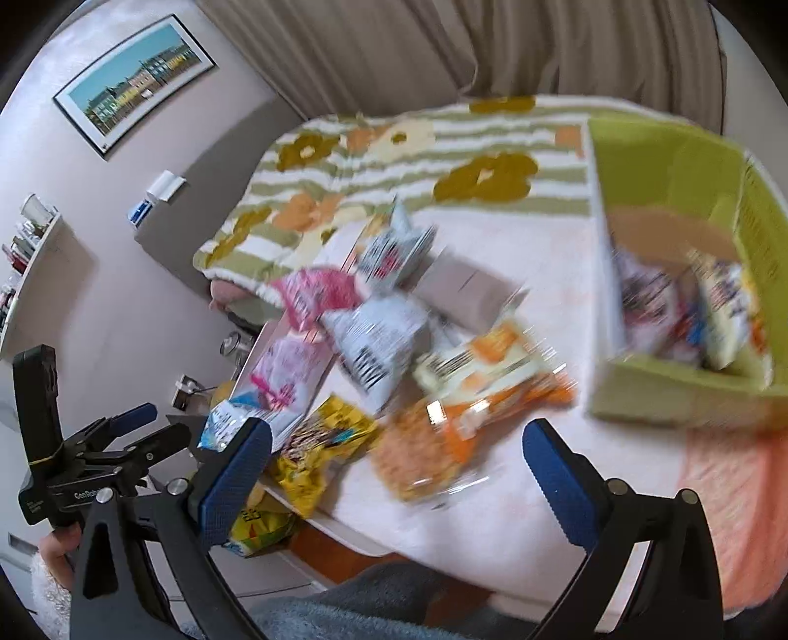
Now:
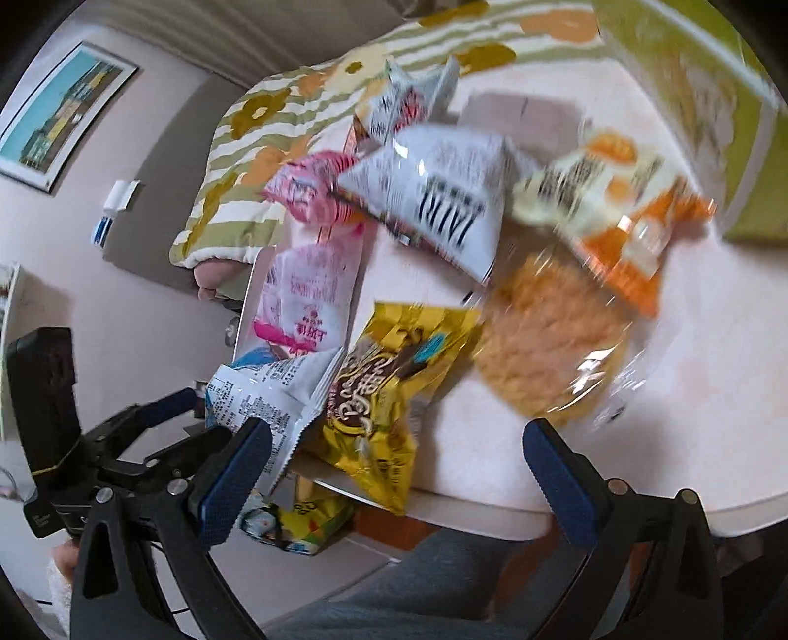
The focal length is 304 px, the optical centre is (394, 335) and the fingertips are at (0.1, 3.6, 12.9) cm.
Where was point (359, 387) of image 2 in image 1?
[303, 443]
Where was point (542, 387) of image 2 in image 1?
[397, 477]
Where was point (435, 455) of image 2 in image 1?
[338, 495]
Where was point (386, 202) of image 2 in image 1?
[342, 346]
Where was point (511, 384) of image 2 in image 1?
[383, 469]
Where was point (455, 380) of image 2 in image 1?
[361, 455]
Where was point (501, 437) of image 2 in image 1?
[375, 496]
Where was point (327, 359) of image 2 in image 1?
[291, 419]
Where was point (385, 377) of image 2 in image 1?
[318, 443]
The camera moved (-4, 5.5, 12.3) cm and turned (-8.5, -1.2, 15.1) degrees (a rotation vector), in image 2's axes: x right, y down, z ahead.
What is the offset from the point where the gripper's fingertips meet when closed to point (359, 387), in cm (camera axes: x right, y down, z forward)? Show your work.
Match in image 1: (303, 443)
Lens distortion: too large to triangulate
Estimated depth ≈ 17.4 cm
Right of the camera = (x − centre x) × depth / focal length = (359 − 394) × 17.4 / 304 = -2.0 cm
Down from the camera = (y − centre y) × depth / focal length = (387 − 335) × 17.4 / 304 = 3.0 cm
Offset = (right, down, depth) − fingertips = (-2.0, 3.0, 17.4) − (0.1, 3.6, 12.9) = (-2.1, -0.6, 4.5) cm
Would closing now pinch that exact spot? no
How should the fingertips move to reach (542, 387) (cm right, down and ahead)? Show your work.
Match in image 1: (397, 477)
Lens distortion: too large to triangulate
Estimated depth ≈ 13.7 cm
Right of the camera ≈ 7.4 cm
Down from the camera ≈ 2.6 cm
Offset = (right, down, depth) − fingertips = (7.4, 2.6, 13.7) − (0.1, 3.6, 12.9) = (7.3, -1.0, 0.8) cm
Would closing now pinch that exact spot? no
